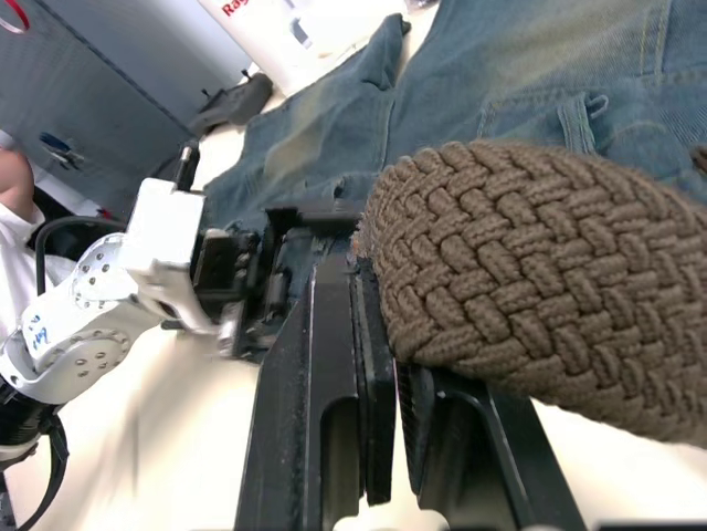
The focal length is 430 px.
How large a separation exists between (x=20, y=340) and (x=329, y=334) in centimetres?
29.4

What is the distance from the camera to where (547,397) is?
0.193 ft

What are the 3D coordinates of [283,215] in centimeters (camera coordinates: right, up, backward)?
(-4.1, 2.6, -24.3)

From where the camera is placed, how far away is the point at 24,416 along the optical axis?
0.931 feet

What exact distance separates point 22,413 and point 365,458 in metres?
0.321

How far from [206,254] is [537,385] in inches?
7.48

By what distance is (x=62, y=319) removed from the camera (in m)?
0.256

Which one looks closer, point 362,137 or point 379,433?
point 379,433

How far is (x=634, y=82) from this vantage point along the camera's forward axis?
0.227 metres

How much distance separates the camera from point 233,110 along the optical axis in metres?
0.700

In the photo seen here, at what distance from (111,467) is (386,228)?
0.396 meters

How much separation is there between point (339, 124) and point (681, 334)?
380 millimetres

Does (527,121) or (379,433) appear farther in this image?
(527,121)

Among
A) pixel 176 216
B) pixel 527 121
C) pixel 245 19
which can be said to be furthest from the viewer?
pixel 245 19

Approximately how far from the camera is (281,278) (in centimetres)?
23.9

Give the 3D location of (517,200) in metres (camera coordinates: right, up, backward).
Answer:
(0.023, 0.009, -0.060)

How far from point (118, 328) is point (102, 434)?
8.12 inches

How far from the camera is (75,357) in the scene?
0.869 ft

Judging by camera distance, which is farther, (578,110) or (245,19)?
(245,19)

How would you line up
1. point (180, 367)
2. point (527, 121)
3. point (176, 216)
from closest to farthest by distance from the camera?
1. point (176, 216)
2. point (527, 121)
3. point (180, 367)

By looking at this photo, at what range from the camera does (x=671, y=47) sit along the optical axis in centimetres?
22.4

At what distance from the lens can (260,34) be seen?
2.015 feet

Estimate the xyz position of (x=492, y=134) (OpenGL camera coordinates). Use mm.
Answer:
(92, 86, -292)
